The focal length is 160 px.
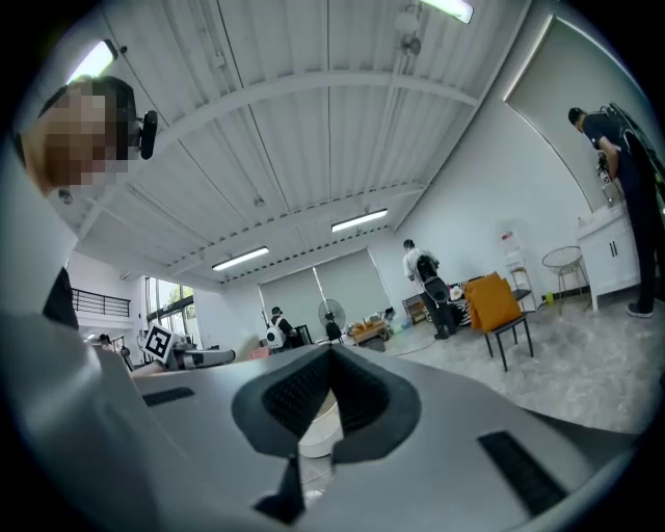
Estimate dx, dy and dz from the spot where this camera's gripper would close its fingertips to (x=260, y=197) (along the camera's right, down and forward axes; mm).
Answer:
(-1071, -1033, 1921)

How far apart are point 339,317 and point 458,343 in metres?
2.648

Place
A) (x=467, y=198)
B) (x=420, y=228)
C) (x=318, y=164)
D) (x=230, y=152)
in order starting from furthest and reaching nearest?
(x=420, y=228) → (x=467, y=198) → (x=318, y=164) → (x=230, y=152)

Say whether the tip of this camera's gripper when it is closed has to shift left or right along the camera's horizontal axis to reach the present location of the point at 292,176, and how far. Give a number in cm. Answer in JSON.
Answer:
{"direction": "left", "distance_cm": 56.4}

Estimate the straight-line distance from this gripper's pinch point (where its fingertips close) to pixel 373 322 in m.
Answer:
3.986

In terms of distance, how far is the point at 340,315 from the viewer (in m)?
3.819

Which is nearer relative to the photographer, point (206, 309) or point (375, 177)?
point (375, 177)

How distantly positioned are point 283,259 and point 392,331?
11.480ft

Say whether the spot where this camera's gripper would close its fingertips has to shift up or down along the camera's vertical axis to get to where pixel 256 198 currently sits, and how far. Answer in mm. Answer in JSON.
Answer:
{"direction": "up", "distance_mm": 1013}

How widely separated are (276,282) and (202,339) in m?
3.094

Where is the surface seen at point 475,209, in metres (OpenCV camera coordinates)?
(2.353, -0.952, 2.029)

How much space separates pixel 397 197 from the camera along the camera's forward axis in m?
3.325

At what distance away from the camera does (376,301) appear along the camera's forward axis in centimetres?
432.2

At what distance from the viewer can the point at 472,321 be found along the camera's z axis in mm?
1201

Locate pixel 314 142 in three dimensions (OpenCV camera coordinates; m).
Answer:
(-0.243, -1.430, 1.539)

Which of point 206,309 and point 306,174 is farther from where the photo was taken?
point 206,309

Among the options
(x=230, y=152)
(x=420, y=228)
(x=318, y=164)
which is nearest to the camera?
(x=230, y=152)

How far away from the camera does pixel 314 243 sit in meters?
4.156

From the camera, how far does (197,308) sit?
3.969 metres

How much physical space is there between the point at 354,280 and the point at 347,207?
232.0 centimetres

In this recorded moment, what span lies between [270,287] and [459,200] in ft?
16.260

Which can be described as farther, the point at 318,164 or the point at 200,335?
the point at 200,335

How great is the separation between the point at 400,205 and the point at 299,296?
3.668m

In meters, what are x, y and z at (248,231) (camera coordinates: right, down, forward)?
(-1.529, -0.616, 2.538)

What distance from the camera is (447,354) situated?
167.1 centimetres

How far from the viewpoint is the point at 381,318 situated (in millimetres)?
4053

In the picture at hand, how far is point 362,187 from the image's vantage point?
261.7 cm
